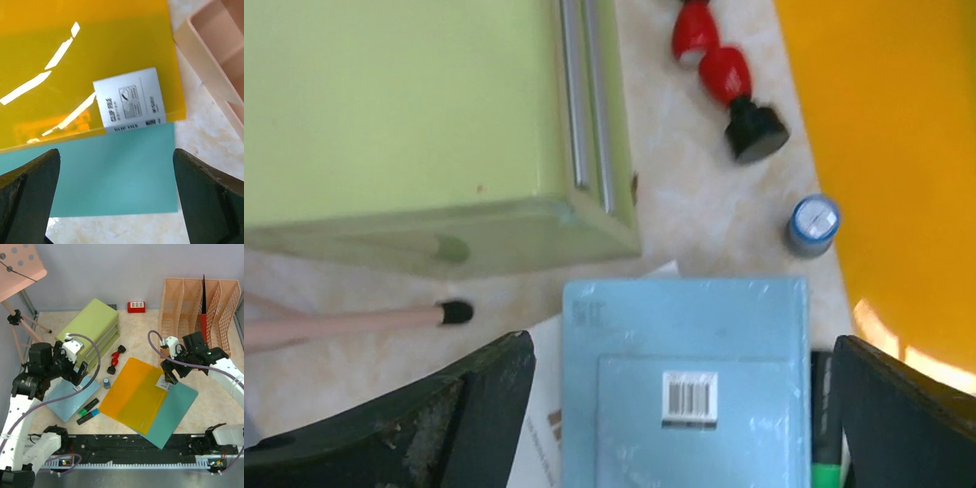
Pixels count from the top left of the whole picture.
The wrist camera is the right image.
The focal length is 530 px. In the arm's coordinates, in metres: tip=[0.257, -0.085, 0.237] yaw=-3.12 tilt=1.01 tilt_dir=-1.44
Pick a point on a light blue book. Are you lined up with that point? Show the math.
Light blue book: pixel (682, 452)
Spot straight below the gripper: (727, 351)
Offset right in the image ≈ -0.027 m
Offset up in the image ≈ -0.058 m
Image right, in the arm's axes = (cos(yaw), sin(yaw)) = (cos(-3.12), sin(-3.12)) = (-1.000, -0.022)
Image up, in the arm's axes = (-sin(yaw), cos(yaw)) = (0.022, -1.000)
Move = offset right × image right + offset up × image up = -0.027 × (-1.000, -0.022) + (-0.058) × (0.022, -1.000) = (0.026, 0.059) m
Goal = tip + move = (0.257, -0.085) + (0.026, 0.059) = (0.283, -0.026) m
Length of the move = √(0.026² + 0.059²) = 0.064 m
Lined up (within 0.02 m)? 0.064 ≥ 0.02, so no
